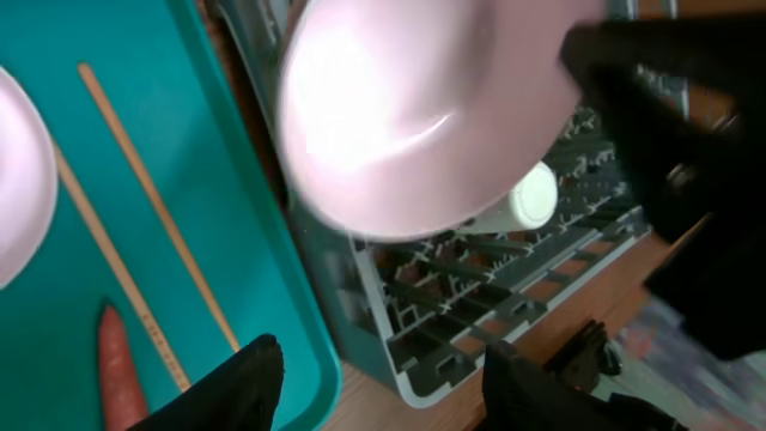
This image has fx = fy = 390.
hand-cam up/down offset from the tool axis to the white plate seen at (28, 159) (m; use signs: + is up): 0.001
the white plate seen at (28, 159) forward offset from fingertips along the gripper's pointing direction (m): 0.151
left/right shift for the white plate seen at (28, 159) (m; positive means right): -0.213
